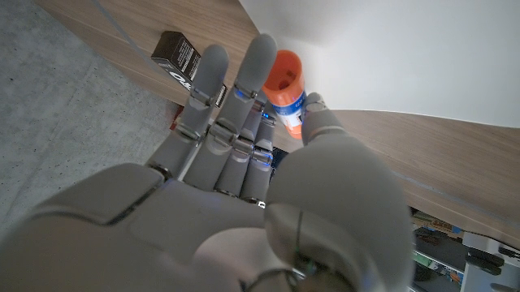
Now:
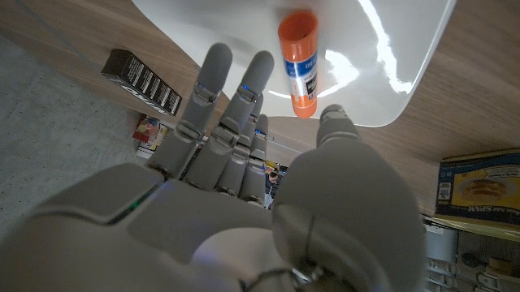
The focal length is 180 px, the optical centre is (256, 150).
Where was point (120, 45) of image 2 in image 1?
[172, 25]
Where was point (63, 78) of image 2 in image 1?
[114, 69]
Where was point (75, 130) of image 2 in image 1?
[121, 120]
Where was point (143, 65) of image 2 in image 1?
[193, 49]
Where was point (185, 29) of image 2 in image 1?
out of view
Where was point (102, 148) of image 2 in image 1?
[143, 138]
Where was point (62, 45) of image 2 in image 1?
[115, 32]
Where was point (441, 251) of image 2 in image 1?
out of view
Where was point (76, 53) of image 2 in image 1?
[127, 40]
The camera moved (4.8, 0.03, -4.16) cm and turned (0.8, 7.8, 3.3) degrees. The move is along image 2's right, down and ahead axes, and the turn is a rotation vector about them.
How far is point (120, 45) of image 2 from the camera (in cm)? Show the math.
Match in image 1: (172, 25)
Lens distortion: small, but non-square pixels can throw off triangulation
Depth ≈ 27.0 cm
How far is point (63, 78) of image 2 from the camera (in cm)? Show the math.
Match in image 1: (114, 69)
Lens distortion: small, but non-square pixels can throw off triangulation
Depth ≈ 56.7 cm
